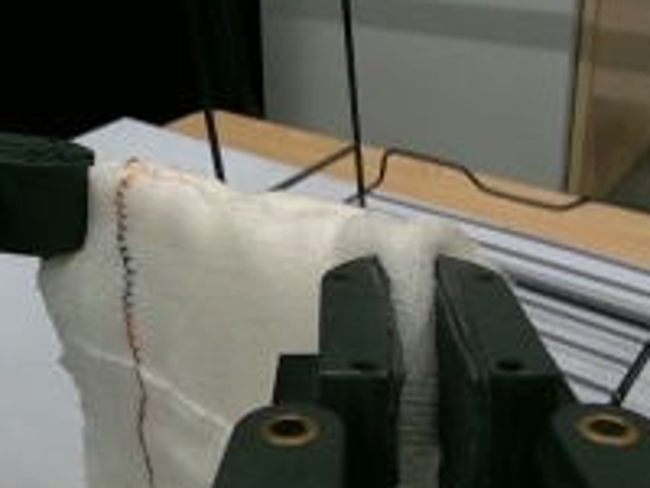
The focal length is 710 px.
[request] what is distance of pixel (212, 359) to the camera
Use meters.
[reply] 0.147 m
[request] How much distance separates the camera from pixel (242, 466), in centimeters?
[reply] 6.2 cm
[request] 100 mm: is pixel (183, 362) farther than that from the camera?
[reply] yes
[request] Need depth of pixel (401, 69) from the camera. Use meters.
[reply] 1.693 m
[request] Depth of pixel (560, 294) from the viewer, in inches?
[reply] 14.9 in
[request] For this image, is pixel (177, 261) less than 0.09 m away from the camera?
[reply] no
